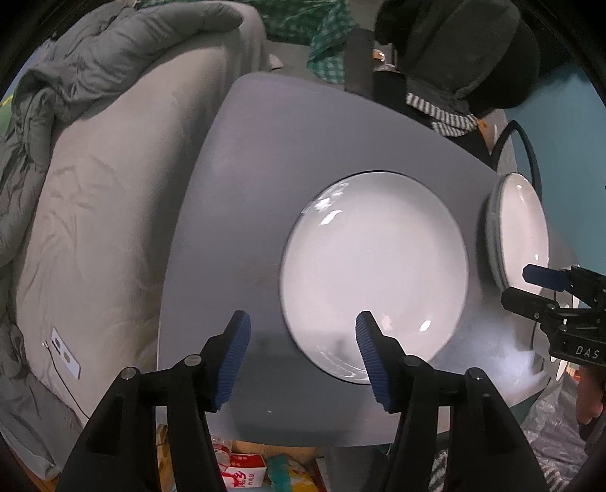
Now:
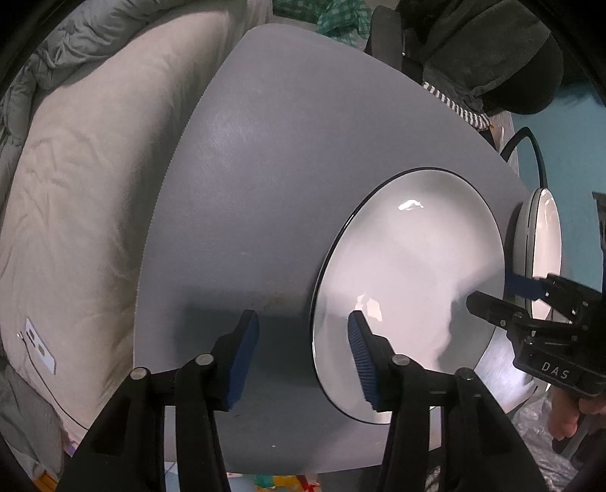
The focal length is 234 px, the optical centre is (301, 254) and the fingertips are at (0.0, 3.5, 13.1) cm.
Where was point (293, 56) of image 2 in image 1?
[273, 99]
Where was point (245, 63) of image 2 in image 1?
[236, 109]
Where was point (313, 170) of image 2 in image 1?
[289, 184]
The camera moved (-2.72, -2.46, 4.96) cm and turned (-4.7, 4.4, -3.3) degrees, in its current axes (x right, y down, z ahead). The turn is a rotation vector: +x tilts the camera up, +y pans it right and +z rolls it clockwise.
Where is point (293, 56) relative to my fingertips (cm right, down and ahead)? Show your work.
Match in image 1: (273, 99)
Lens distortion: too large to triangulate
Depth by eye: about 12.3 cm
Right of the camera: about -0.6 cm
Down from the camera: about -14.3 cm
From the fingertips = (right, down, depth) - fingertips = (-0.6, -14.3, 12.3) - (0.0, 3.5, 13.1) = (-0.6, -17.8, -0.8) cm
Between the fingers? no
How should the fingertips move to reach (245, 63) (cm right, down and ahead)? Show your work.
Match in image 1: (236, 109)
Lens distortion: significant, but it mostly cancels in the depth
Corrected for the turn = (236, 109) rotated by (4.7, -4.4, 3.3) degrees = (222, 72)
Shift in x = 222 - 245 = -23 px
Pixels from centre = 222 - 301 = -79 px
Depth = (focal length * move right - pixels from centre * move ahead) / shift = (234 * (-2.72) - (-79) * 4.96) / (-23) = (-636.48 - (-391.84)) / (-23) = -244.64 / (-23) = 10.6 cm
Right of the camera: about -3.5 cm
Down from the camera: about -12.0 cm
From the fingertips = (right, down, depth) - fingertips = (-3.5, -12.0, 10.6) - (0.0, 3.5, 13.1) = (-3.5, -15.5, -2.5) cm
Between the fingers? no
